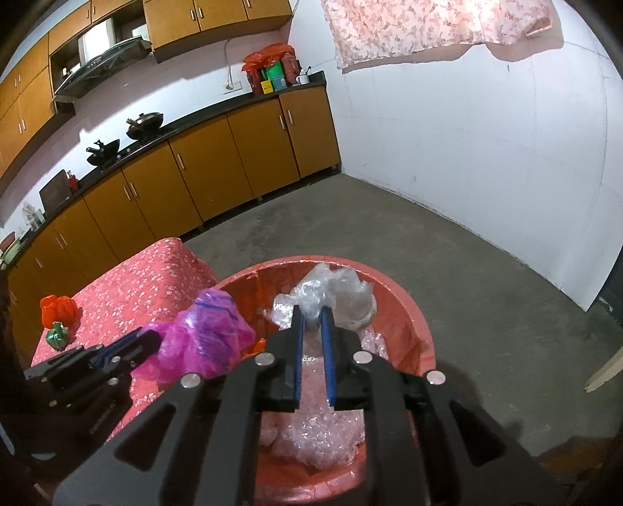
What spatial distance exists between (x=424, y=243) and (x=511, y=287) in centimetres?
45.5

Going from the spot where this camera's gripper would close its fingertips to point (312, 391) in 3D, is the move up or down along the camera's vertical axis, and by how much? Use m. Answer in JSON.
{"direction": "down", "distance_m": 0.114}

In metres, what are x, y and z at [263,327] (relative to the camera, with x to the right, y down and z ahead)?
(-0.071, 0.110, 0.345)

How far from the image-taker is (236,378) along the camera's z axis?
6.6 centimetres

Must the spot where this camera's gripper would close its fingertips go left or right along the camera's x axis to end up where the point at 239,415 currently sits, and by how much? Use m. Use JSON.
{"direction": "left", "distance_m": 0.020}

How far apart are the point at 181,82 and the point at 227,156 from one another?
3.114ft

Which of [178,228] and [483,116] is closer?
[483,116]

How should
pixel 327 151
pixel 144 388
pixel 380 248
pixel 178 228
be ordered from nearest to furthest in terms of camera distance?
pixel 144 388
pixel 380 248
pixel 178 228
pixel 327 151

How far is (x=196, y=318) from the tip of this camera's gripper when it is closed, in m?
0.082

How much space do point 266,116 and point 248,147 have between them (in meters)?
0.249

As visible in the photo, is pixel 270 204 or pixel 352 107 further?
pixel 270 204

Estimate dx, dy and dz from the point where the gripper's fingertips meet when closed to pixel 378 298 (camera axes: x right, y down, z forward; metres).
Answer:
(0.076, 0.014, 0.131)

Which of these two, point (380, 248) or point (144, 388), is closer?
point (144, 388)

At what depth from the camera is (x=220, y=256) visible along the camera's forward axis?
1.333 metres

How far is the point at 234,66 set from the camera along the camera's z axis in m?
1.527

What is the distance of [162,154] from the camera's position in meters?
1.232

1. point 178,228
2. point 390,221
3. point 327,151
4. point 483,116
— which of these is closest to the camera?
point 483,116

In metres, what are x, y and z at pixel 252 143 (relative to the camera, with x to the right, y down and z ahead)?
(-0.395, -0.757, 1.474)

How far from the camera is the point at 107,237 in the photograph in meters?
1.264

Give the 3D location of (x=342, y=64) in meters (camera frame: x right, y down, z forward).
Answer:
(0.200, -1.174, 1.118)

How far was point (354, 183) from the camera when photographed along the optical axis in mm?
1670

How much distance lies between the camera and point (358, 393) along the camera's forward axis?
65mm

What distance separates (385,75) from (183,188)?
142.1 centimetres

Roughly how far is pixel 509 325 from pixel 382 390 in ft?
2.819

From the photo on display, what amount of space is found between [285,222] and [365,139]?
75.7 cm

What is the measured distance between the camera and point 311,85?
141.4 cm

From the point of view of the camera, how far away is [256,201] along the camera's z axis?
5.830 feet
